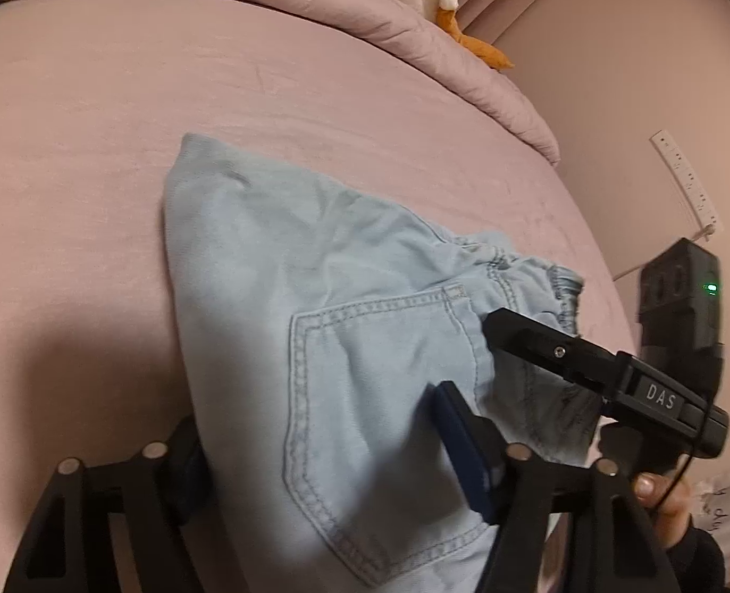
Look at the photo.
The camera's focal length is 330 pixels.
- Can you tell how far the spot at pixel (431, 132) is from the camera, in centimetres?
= 30.4
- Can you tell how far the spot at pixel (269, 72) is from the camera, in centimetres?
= 19.7
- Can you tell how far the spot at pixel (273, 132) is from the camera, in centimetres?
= 16.8
